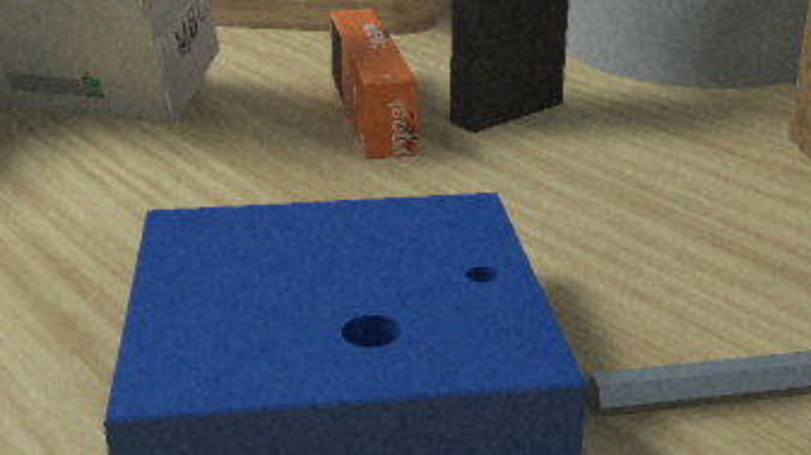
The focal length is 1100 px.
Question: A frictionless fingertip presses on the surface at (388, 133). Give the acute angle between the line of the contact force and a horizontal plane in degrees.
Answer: 0

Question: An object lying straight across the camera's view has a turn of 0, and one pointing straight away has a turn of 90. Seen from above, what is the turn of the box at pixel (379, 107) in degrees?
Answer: 79

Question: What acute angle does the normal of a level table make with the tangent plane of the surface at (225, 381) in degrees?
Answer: 90

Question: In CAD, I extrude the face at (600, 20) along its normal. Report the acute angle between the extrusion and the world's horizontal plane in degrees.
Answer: 6

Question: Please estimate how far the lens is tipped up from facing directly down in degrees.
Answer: 63

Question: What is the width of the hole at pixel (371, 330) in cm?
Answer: 1

